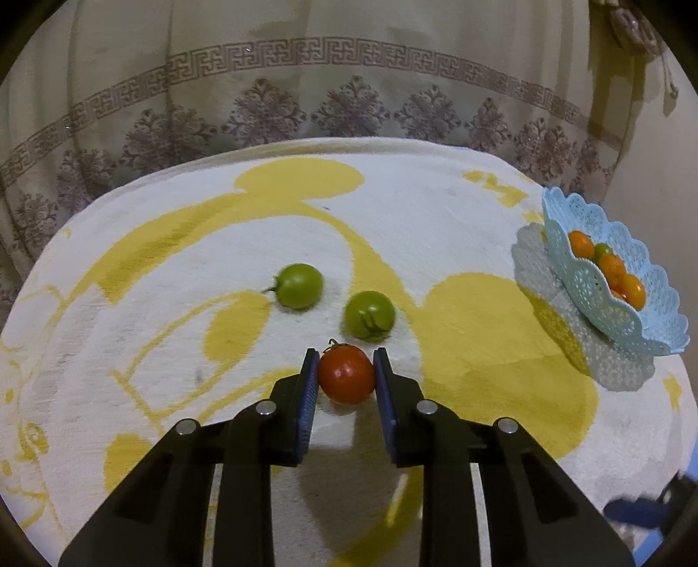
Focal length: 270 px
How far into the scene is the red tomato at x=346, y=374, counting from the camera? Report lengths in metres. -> around 0.108 metres
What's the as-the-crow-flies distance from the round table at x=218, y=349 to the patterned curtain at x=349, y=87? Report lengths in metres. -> around 0.428 metres
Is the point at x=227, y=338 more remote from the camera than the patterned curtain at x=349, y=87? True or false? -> false
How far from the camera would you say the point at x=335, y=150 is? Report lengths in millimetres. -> around 351 millimetres
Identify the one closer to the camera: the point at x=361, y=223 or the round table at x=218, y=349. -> the round table at x=218, y=349
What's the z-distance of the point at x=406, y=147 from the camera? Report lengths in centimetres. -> around 35.0 centimetres
